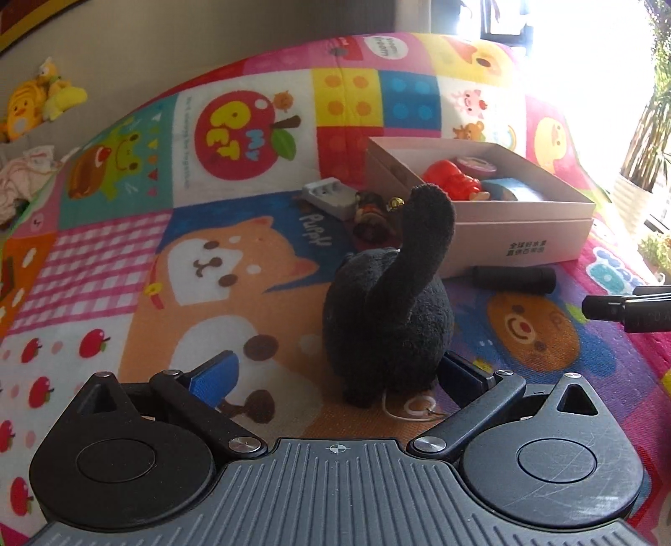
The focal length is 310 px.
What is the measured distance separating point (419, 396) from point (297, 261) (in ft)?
0.514

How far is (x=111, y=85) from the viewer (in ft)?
2.738

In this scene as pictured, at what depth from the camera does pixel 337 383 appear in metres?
0.176

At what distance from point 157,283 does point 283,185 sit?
220 mm

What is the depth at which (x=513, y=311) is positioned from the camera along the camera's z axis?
0.217 meters

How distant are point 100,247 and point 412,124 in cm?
46.5

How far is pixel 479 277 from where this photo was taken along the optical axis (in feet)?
0.773

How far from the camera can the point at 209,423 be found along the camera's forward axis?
68 mm

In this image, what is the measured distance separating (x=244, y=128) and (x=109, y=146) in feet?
0.697

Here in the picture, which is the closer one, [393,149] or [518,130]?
[393,149]

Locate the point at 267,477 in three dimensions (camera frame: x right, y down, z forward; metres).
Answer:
(-0.013, 0.039, 0.051)

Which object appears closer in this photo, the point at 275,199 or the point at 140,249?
the point at 140,249

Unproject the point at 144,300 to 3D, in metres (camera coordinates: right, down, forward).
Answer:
(-0.163, 0.019, 0.232)

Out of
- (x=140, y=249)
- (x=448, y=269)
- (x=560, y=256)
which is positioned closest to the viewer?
(x=448, y=269)

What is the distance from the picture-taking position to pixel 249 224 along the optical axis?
0.325 m

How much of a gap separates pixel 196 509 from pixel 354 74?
49.4cm

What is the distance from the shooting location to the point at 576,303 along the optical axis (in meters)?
0.221

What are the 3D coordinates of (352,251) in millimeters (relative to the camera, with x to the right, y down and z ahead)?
(14, -23, 282)

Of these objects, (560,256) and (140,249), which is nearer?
(560,256)

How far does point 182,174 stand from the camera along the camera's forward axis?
0.365m

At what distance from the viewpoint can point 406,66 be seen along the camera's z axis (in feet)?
1.334

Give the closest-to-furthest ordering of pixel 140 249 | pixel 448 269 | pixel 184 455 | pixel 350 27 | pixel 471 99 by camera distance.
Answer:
pixel 184 455 < pixel 448 269 < pixel 140 249 < pixel 471 99 < pixel 350 27

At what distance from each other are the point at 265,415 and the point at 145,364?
3.75 inches
